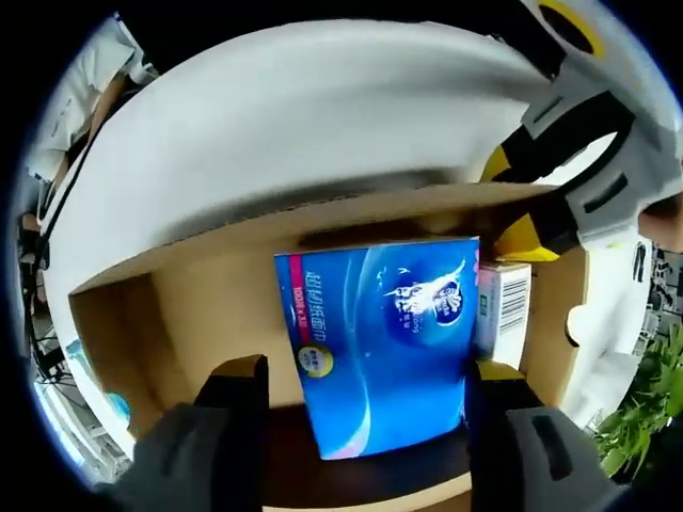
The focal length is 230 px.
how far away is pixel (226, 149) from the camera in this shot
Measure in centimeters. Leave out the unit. 12.9
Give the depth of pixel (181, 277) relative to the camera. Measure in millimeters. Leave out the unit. 131
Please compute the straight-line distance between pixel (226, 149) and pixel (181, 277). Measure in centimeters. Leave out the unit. 10.0
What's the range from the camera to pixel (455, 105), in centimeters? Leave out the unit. 14.8
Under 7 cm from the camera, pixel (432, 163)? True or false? false
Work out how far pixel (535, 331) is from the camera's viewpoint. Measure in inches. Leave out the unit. 4.6
